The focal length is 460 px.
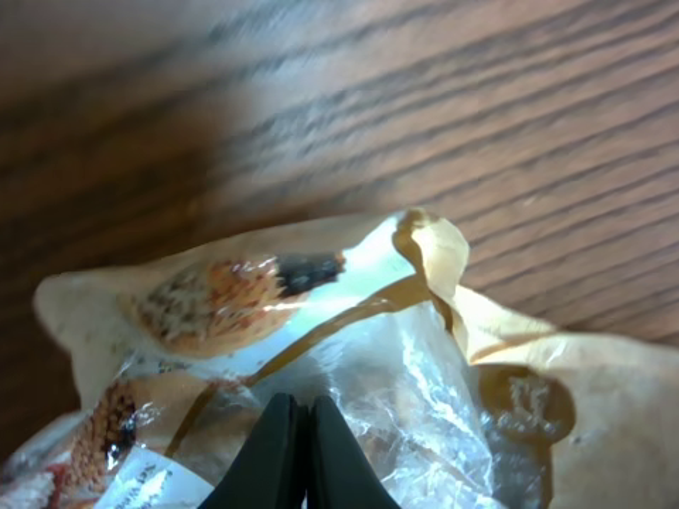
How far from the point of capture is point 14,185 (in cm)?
8.2

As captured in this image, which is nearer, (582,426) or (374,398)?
(374,398)

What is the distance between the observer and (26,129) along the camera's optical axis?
8.0 centimetres

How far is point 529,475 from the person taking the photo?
0.15m

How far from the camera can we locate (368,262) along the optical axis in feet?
0.34

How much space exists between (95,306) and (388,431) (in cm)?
7.3

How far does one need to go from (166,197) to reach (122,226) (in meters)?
0.01

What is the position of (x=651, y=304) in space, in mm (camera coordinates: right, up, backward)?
(95, -15, -148)

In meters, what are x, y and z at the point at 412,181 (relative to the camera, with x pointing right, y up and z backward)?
(0.017, 0.017, -0.110)

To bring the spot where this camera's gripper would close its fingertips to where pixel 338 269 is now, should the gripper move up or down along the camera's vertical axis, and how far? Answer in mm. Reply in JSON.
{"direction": "up", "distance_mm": 31}

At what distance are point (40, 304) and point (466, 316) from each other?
102 mm

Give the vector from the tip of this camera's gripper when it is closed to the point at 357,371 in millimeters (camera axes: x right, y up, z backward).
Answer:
(13, 6, -14)

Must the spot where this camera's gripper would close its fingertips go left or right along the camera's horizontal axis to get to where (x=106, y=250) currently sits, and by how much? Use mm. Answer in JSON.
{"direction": "left", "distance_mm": 39}

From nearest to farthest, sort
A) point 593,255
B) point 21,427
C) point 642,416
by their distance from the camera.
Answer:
point 21,427 < point 593,255 < point 642,416

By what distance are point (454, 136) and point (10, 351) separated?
0.11m

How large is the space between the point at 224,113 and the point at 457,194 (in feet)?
0.19

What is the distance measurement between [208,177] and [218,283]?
0.02 m

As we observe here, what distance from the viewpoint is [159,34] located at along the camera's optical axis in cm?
8.3

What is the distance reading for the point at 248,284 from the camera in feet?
0.32

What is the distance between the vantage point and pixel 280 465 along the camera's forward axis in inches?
2.55

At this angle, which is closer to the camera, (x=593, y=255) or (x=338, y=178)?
(x=338, y=178)

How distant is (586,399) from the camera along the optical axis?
0.484 feet

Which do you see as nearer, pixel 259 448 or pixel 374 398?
pixel 259 448

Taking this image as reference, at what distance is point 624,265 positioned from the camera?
0.14 m

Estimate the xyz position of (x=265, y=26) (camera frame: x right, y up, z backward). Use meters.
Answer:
(-0.015, 0.045, -0.089)

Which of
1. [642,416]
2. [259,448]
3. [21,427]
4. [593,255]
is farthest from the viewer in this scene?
[642,416]

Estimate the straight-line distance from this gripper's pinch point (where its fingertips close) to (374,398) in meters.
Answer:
0.02
